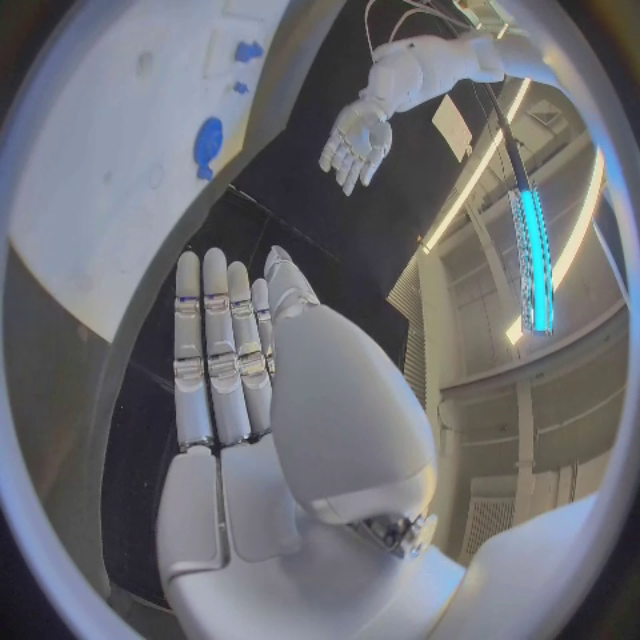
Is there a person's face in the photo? No, there isn't a person's face in the photo.
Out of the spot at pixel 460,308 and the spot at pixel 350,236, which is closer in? spot at pixel 350,236
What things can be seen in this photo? There are two white robot hands, a white surface with blue pieces on it, a glowing blue light, bright strip lights and some cables.
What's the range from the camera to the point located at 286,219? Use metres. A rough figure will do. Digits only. 0.97
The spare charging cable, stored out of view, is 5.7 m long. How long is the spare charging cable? The spare charging cable is 5.7 m long.
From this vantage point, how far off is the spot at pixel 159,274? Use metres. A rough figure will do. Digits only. 0.22
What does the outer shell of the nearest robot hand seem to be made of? Smooth white plastic
